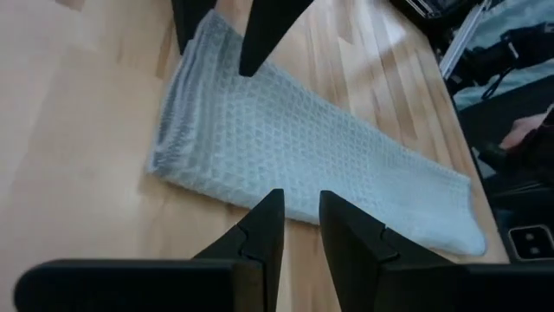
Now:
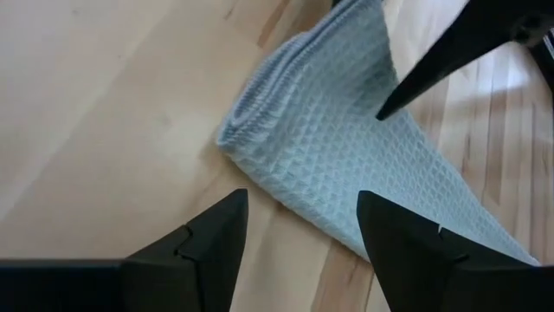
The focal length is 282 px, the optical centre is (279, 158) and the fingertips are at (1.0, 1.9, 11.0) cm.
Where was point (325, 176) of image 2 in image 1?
[260, 167]
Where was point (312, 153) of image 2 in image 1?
[241, 152]
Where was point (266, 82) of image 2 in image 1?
[174, 104]
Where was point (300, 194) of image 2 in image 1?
[243, 189]
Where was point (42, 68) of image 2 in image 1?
out of view
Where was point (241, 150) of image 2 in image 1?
[175, 166]
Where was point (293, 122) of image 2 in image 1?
[211, 130]
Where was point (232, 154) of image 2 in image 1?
[169, 174]
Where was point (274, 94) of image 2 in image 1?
[185, 110]
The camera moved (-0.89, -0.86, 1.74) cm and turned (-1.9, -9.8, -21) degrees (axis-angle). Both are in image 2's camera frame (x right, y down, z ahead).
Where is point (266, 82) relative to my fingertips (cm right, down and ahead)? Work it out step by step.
Match in image 1: (174, 104)
Lens distortion: small
Without the rotation = (174, 104) rotated by (1.9, 9.8, 21) degrees = (251, 72)
Disparity in x = 251 − 266 = -15 px
Pixels from centre = 251 − 279 = -28 px
Depth = (focal length × move right − pixels from centre × move ahead) / disparity = (282 × (-0.89) − (-28) × 1.74) / (-15) = (-250.98 − (-48.72)) / (-15) = -202.26 / (-15) = 13.5 cm
Right of the camera = (x − centre x) × depth / focal length = (266 − 279) × 13.5 / 282 = -0.6 cm
Down from the camera = (y − centre y) × depth / focal length = (82 − 158) × 13.5 / 282 = -3.6 cm
From the fingertips = (right, down, depth) − fingertips = (-0.6, -3.6, 13.5) − (1.0, 1.9, 11.0) = (-1.6, -5.5, 2.5) cm
Between the fingers? no
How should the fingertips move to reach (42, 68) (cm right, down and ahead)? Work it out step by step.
Match in image 1: out of view, so can't triangulate
Estimated depth ≈ 10.1 cm
Right of the camera = (x − centre x) × depth / focal length = (42 − 279) × 10.1 / 282 = -8.5 cm
Down from the camera = (y − centre y) × depth / focal length = (68 − 158) × 10.1 / 282 = -3.2 cm
From the fingertips = (right, down, depth) − fingertips = (-8.5, -3.2, 10.1) − (1.0, 1.9, 11.0) = (-9.5, -5.1, -0.9) cm
Between the fingers? no
